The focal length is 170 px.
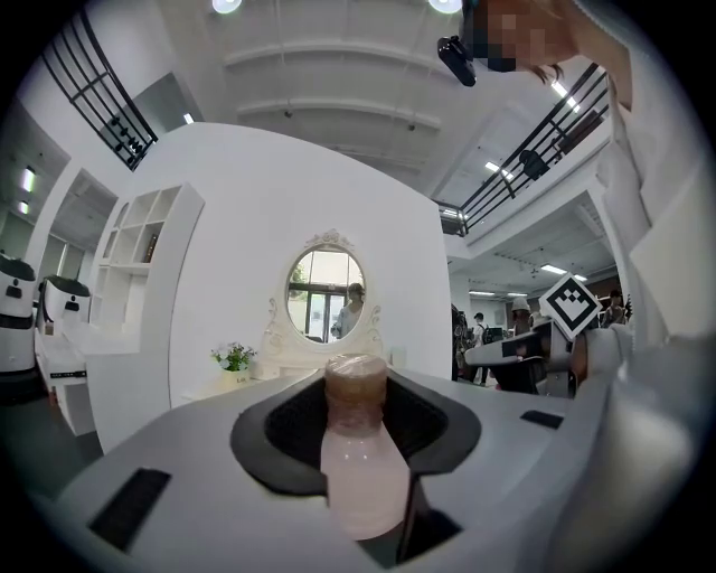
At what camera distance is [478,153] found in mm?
3288

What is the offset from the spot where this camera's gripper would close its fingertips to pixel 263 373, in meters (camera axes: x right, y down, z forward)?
(-0.446, 0.355, 0.572)

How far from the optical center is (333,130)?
3.591 m

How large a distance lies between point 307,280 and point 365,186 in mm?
821

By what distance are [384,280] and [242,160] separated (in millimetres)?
1609

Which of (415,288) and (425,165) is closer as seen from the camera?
(415,288)

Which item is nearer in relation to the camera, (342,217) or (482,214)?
(342,217)

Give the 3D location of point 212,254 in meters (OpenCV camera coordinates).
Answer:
(-0.959, -0.209, 0.908)

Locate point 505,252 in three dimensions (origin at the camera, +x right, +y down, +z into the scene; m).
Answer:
(3.309, -0.757, 3.028)

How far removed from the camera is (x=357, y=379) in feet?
0.284

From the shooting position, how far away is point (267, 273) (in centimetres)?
91.0

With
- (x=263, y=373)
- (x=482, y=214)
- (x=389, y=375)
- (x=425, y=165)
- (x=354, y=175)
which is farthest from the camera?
(x=425, y=165)

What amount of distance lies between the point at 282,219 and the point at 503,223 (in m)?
3.099

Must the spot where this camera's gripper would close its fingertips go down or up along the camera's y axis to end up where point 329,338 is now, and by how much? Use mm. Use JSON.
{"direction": "down", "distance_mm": 235}

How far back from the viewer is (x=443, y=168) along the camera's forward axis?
388.9 centimetres

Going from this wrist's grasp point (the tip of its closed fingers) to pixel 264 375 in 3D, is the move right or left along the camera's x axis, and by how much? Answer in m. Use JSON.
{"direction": "left", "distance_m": 0.440}

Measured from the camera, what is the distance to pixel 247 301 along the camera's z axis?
0.862m

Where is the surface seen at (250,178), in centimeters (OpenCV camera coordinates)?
(-85.0, -85.9, 107.8)

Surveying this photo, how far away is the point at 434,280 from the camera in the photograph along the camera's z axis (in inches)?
41.79

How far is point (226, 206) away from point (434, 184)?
17.584 ft

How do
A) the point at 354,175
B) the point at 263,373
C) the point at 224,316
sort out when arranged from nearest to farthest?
the point at 263,373, the point at 224,316, the point at 354,175

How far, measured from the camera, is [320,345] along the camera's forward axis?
85.1 centimetres

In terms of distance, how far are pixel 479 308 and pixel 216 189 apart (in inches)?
231.71

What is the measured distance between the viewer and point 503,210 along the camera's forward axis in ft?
6.780

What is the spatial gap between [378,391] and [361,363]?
0.064 ft

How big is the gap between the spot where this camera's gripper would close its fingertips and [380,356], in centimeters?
84.4

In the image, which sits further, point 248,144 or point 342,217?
point 248,144
